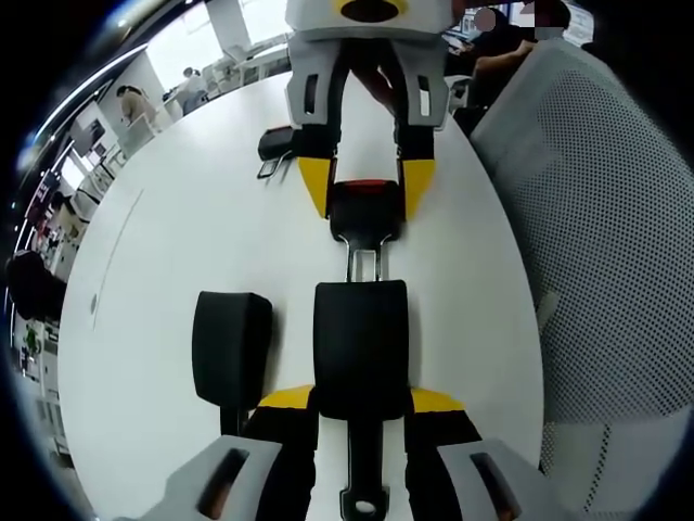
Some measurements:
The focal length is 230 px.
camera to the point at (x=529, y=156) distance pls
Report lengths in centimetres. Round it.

~15 cm

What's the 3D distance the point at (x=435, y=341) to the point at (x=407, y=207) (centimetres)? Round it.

~10 cm

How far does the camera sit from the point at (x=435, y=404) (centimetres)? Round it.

~9 cm

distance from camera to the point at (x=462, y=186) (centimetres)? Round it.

~19 cm

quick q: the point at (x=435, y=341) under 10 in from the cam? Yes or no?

Yes

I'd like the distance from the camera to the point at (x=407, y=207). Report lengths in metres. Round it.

~0.16 m

